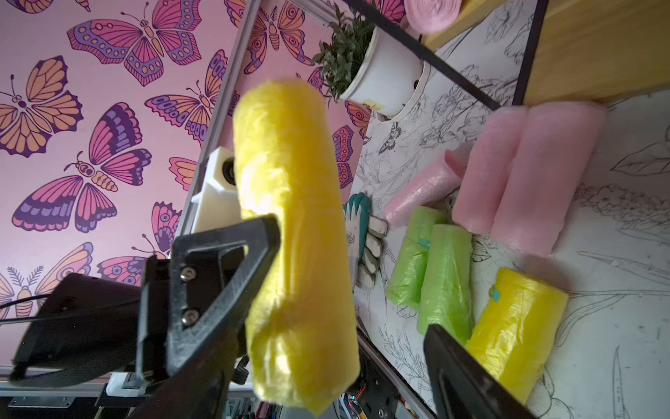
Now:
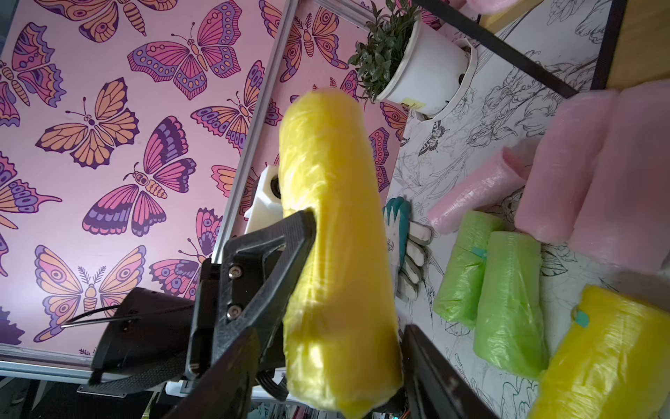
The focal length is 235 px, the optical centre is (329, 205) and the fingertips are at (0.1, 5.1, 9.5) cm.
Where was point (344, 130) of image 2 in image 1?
[308, 130]
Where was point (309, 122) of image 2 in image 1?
[269, 117]
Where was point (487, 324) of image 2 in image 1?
[427, 304]
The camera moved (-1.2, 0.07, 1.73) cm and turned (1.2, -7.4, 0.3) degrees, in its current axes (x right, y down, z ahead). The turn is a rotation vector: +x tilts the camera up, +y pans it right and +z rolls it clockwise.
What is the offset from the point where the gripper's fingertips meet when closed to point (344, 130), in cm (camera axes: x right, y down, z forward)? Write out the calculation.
Match in image 1: (308, 130)
Lens distortion: small
Corrected for the turn = (308, 130) rotated by (-1.2, 7.4, -0.3) degrees = (338, 136)
Disparity in x = 338 - 344 = -6 px, too small to triangulate
Depth ≈ 11.6 cm
Right of the camera ≈ 0.8 cm
Down from the camera ≈ -3.5 cm
From the fingertips = (right, down, depth) - fingertips = (0.8, -3.5, 11.6) - (0.1, 5.1, 9.5) = (0.7, -8.6, 2.1) cm
Would closing now pinch that exact spot? no
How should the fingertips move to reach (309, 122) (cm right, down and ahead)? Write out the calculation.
Match in image 1: (269, 117)
Lens distortion: small
Corrected for the turn = (269, 117) rotated by (-1.2, 7.4, -0.3) degrees = (300, 125)
Disparity in x = 300 - 309 = -9 px, too small to triangulate
Depth ≈ 11.9 cm
Right of the camera ≈ -1.0 cm
Down from the camera ≈ -3.9 cm
From the fingertips = (right, down, depth) - fingertips = (-1.0, -3.9, 11.9) - (0.1, 5.1, 9.5) = (-1.1, -9.0, 2.4) cm
Would closing now pinch that exact spot? no
